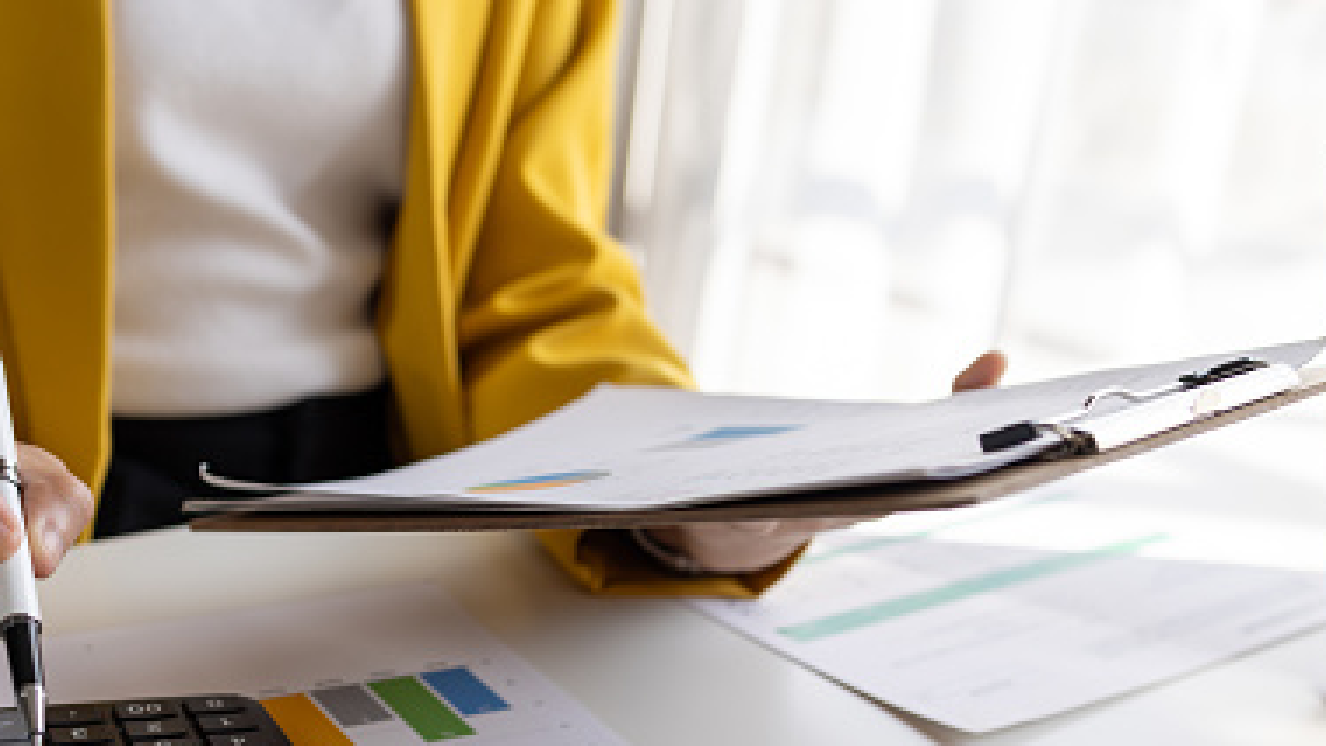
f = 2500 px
**In terms of distance from the camera, does pixel <649, 562> exceed the document near <732, 446>?
A. Yes
B. No**
A. Yes

**In terms of distance from the camera, does the pen near <19, 569> exceed pixel <68, 78>?
A. No
B. Yes**
A. No

**In terms of distance from the camera, does pixel <813, 744> exceed pixel <61, 54>?
A. Yes
B. No**
B. No

